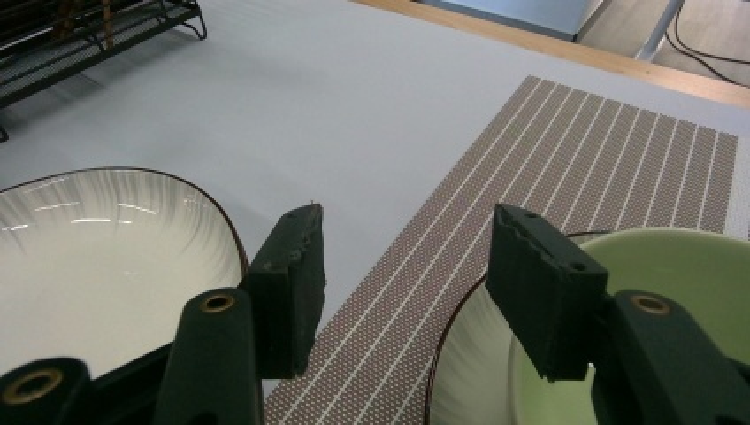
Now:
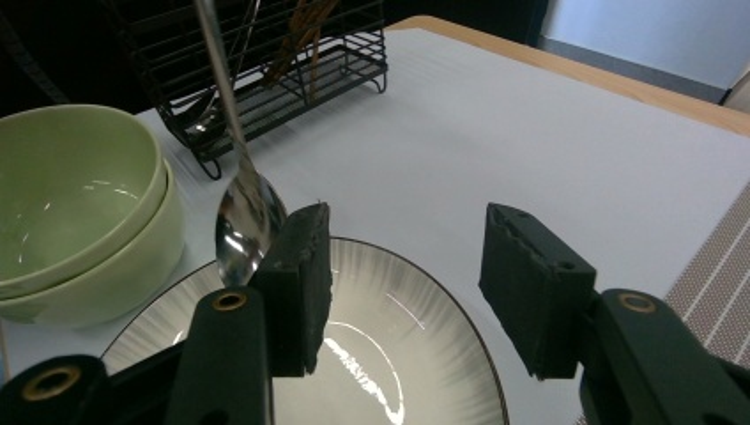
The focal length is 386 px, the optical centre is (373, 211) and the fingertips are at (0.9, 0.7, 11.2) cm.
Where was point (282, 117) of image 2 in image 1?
[73, 66]
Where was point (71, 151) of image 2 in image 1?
out of view
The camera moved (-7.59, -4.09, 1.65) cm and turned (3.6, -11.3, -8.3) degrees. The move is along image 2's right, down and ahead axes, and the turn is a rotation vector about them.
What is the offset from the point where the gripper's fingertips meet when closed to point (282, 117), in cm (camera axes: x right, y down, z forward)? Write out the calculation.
Match in image 1: (73, 66)
Lens distortion: small
Without the rotation = (73, 66) rotated by (-3.6, 11.3, 8.3) degrees = (203, 77)
Disparity in x = 203 - 282 = -79 px
Pixels from centre = 203 - 373 = -170 px
Depth = (focal length * move right - pixels from centre * move ahead) / disparity = (386 * (-7.59) - (-170) * 1.65) / (-79) = (-2929.74 - (-280.5)) / (-79) = -2649.24 / (-79) = 33.5 cm
Right of the camera = (x - centre x) * depth / focal length = (282 - 373) * 33.5 / 386 = -7.9 cm
Down from the camera = (y - centre y) * depth / focal length = (117 - 211) * 33.5 / 386 = -8.2 cm
Offset = (right, down, depth) - fingertips = (-7.9, -8.2, 33.5) - (0.9, 0.7, 11.2) = (-8.8, -8.9, 22.3) cm
If I closed now, would that point be between the fingertips? no
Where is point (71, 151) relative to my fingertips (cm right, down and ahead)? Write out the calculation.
Match in image 1: out of view, so can't triangulate
Depth ≈ 24.6 cm
Right of the camera ≈ -19.5 cm
Down from the camera ≈ -3.9 cm
Offset = (right, down, depth) - fingertips = (-19.5, -3.9, 24.6) - (0.9, 0.7, 11.2) = (-20.4, -4.6, 13.4) cm
If I closed now, would that point be between the fingertips? no
